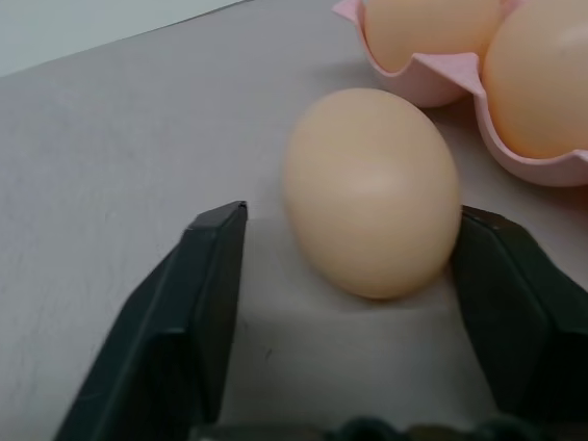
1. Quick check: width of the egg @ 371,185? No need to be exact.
About 4 cm.
